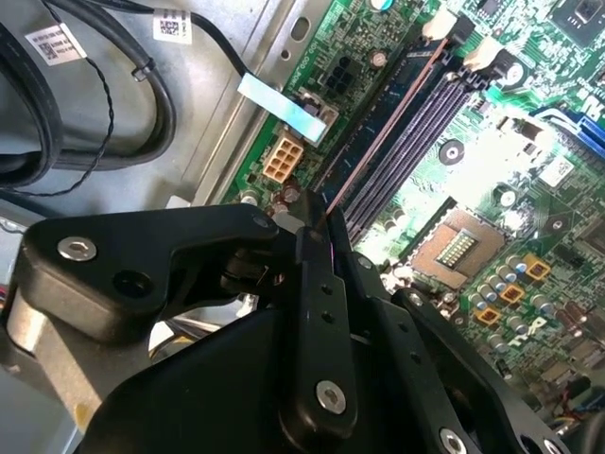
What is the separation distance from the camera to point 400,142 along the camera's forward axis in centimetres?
16.1

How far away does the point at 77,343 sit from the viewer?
0.063 meters

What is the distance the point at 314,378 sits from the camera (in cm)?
6.5

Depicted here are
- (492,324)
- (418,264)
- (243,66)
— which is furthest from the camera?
(492,324)

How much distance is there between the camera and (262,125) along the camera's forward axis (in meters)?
0.161

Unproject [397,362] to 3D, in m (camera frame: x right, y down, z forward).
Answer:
(0.020, 0.029, 0.078)

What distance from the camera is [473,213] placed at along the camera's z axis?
18.5cm

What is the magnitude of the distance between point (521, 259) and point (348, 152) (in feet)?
0.395

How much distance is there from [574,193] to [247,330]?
0.185m

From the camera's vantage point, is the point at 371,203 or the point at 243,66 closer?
the point at 243,66

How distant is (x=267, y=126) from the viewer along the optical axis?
161mm

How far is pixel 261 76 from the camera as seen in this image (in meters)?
0.160

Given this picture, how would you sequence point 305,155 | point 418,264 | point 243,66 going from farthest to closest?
point 418,264, point 305,155, point 243,66

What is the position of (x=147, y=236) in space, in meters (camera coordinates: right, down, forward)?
(-0.033, 0.002, 0.081)

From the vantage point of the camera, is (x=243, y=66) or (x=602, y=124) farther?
(x=602, y=124)

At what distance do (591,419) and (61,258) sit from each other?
24.8 centimetres

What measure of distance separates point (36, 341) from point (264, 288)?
0.184ft

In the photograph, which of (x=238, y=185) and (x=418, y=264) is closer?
(x=238, y=185)

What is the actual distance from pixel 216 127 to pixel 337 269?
0.094 meters

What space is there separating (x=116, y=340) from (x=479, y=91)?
0.161 meters

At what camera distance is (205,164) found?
0.591ft

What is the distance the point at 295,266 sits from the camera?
102 millimetres

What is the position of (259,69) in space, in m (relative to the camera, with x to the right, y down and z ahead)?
(-0.018, -0.067, 0.159)
